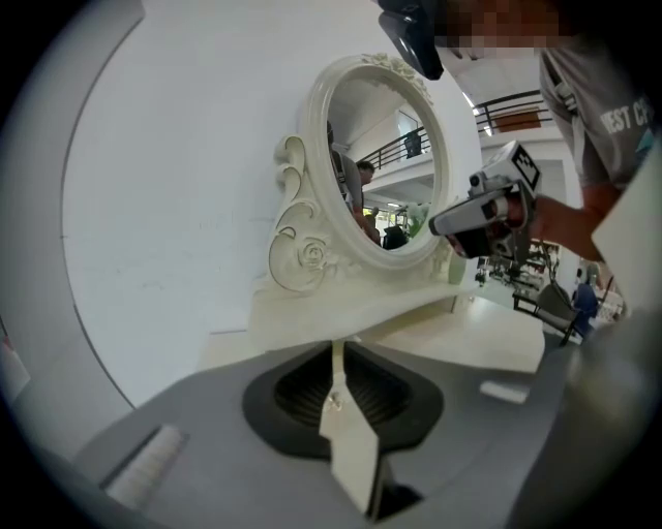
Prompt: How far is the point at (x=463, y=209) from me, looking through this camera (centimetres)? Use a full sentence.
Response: In this image, the depth of the point at (x=463, y=209) is roughly 13.1 cm.

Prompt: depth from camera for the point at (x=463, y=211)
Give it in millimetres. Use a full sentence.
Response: The point at (x=463, y=211) is at a depth of 131 mm.

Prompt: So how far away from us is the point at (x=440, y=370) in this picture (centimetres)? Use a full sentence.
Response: The point at (x=440, y=370) lies at roughly 5.3 cm from the camera.

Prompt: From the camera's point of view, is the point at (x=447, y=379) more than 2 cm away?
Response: Yes

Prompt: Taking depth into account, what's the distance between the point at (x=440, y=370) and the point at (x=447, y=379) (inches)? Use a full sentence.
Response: The point at (x=440, y=370) and the point at (x=447, y=379) sit about 0.3 in from each other.

